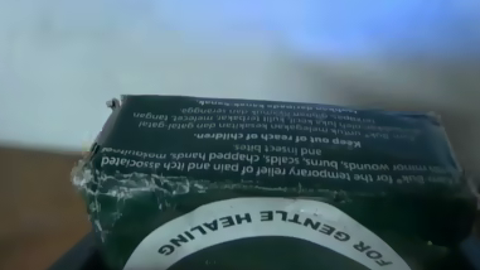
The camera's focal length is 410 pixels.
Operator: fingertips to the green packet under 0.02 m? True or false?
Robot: False
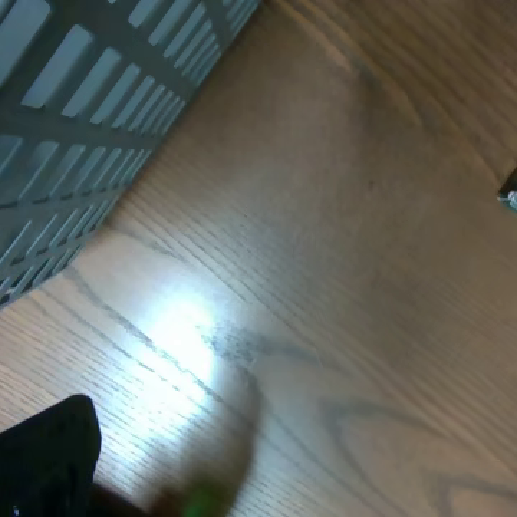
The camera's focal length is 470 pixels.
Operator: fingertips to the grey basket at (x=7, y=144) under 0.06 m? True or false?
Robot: False
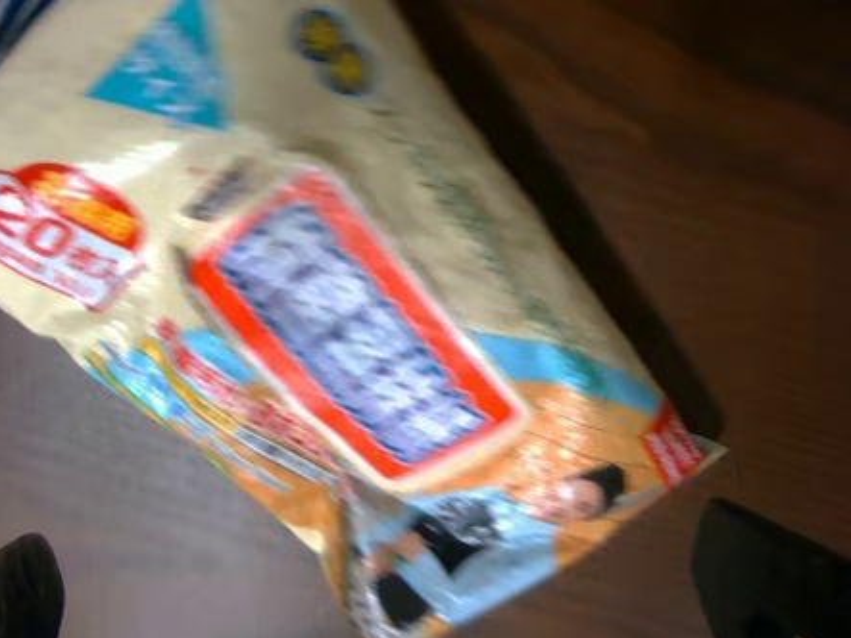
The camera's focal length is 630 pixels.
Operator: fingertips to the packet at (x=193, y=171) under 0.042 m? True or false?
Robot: False
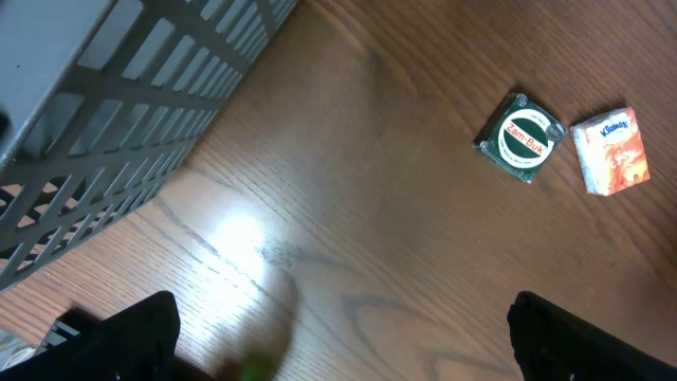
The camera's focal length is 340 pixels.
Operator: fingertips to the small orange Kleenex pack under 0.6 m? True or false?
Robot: True
